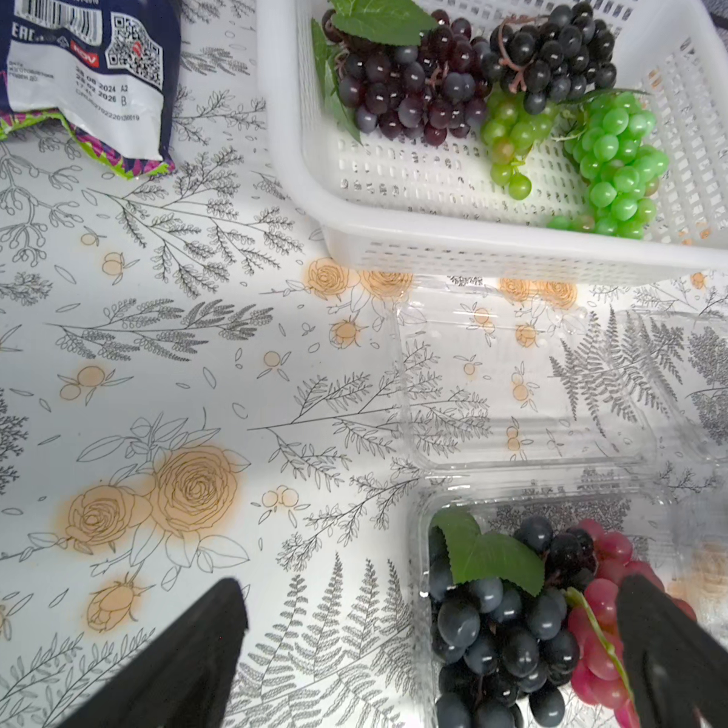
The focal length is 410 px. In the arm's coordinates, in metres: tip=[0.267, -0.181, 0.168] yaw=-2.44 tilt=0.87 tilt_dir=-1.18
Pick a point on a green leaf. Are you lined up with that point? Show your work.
Green leaf: pixel (486, 554)
Spot straight below the gripper: (329, 550)
Error right in the image ≈ 0.069 m
Error up in the image ≈ -0.001 m
Image right, in the arm's axes = (cos(yaw), sin(yaw)) = (cos(-2.44), sin(-2.44)) = (-0.764, -0.645)
Image up, in the arm's axes = (-sin(yaw), cos(yaw)) = (0.645, -0.764)
Move = error right × image right + error up × image up = 0.069 × (-0.764, -0.645) + (-0.001) × (0.645, -0.764) = (-0.053, -0.044) m
Goal = tip + move = (0.267, -0.181) + (-0.053, -0.044) = (0.214, -0.225) m
Distance to move = √((-0.053)² + (-0.044)²) = 0.069 m
Lined up (within 0.02 m)? 0.069 ≥ 0.02, so no
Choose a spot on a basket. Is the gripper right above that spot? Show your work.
Basket: pixel (421, 188)
Spot straight below the gripper: (329, 550)
Error right in the image ≈ 0.049 m
Error up in the image ≈ 0.241 m
Image right, in the arm's axes = (cos(yaw), sin(yaw)) = (cos(-2.44), sin(-2.44)) = (-0.764, -0.645)
Image up, in the arm's axes = (-sin(yaw), cos(yaw)) = (0.645, -0.764)
Move = error right × image right + error up × image up = 0.049 × (-0.764, -0.645) + 0.241 × (0.645, -0.764) = (0.118, -0.216) m
Goal = tip + move = (0.267, -0.181) + (0.118, -0.216) = (0.385, -0.397) m
Distance to move = √(0.118² + (-0.216)²) = 0.246 m
Lined up (within 0.02 m)? 0.246 ≥ 0.02, so no
